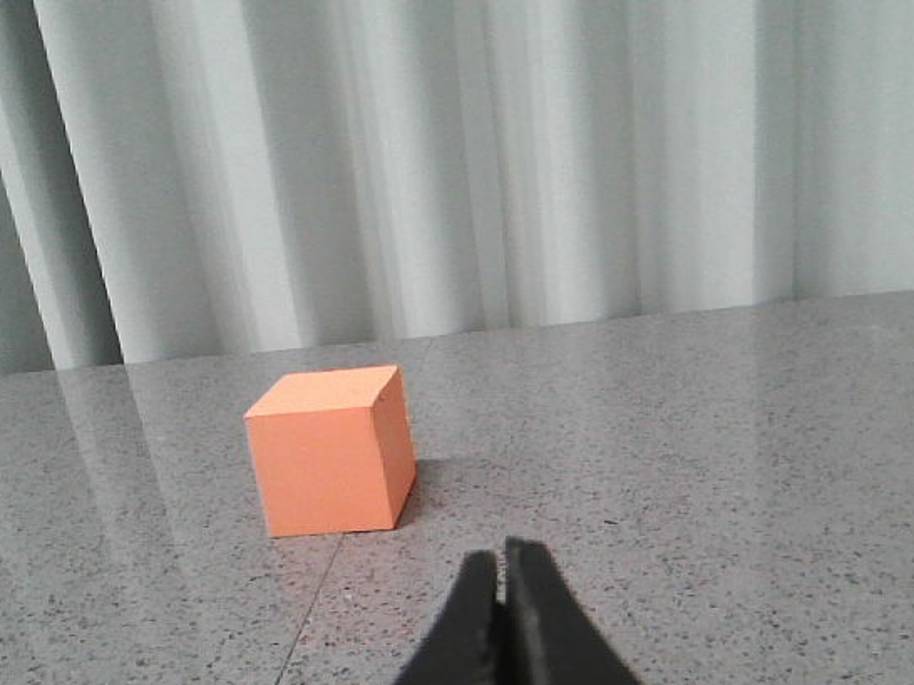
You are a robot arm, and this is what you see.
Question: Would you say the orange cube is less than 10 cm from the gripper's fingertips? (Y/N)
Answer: N

